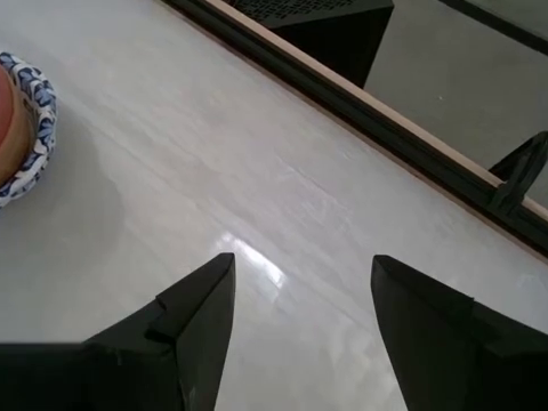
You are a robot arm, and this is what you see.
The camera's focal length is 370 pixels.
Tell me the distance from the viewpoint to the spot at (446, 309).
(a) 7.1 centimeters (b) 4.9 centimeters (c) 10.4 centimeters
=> a
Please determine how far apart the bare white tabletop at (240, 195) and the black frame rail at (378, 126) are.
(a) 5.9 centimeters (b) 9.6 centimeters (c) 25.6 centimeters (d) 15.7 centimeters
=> d
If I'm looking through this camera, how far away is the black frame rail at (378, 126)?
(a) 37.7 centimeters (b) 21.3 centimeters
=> a
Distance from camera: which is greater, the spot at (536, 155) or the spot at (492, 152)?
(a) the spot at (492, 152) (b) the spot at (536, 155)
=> a
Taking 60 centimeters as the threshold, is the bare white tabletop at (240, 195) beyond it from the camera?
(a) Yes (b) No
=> b
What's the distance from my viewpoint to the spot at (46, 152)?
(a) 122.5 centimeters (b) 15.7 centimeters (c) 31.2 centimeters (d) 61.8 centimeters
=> c
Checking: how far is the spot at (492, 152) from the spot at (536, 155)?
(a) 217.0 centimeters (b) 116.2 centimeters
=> b
